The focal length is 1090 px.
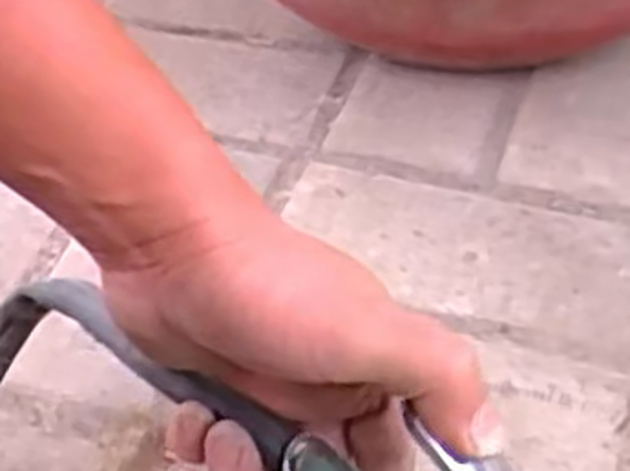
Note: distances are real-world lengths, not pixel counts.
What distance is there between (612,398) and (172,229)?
0.849ft

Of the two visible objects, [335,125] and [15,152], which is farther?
[335,125]

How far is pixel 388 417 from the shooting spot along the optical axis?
359 millimetres

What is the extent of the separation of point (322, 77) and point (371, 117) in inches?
2.08

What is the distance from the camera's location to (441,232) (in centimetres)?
57.0

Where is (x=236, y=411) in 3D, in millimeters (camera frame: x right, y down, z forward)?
(-26, 58, 366)

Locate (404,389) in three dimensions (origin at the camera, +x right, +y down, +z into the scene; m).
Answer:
(0.025, 0.043, 0.311)

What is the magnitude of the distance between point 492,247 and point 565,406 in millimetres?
101

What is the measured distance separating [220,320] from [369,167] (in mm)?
308

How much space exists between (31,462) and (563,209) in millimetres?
294

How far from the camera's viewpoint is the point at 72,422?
0.504 m

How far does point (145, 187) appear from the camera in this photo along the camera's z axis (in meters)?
0.315

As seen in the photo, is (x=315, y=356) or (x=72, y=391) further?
(x=72, y=391)

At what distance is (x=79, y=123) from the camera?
0.303m

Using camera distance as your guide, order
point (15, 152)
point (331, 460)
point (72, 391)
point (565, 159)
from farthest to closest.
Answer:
point (565, 159) → point (72, 391) → point (331, 460) → point (15, 152)

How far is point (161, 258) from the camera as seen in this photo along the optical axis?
0.321 meters

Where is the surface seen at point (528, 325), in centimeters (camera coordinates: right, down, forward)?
(10.1, 4.2, 52.8)

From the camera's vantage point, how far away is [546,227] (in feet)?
1.876

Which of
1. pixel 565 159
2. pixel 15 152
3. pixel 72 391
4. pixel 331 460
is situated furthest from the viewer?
pixel 565 159

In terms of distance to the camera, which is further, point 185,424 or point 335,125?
point 335,125

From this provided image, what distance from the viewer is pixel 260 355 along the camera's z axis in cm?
31.6

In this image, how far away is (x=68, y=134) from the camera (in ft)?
0.995

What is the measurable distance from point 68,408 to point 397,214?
0.197 metres
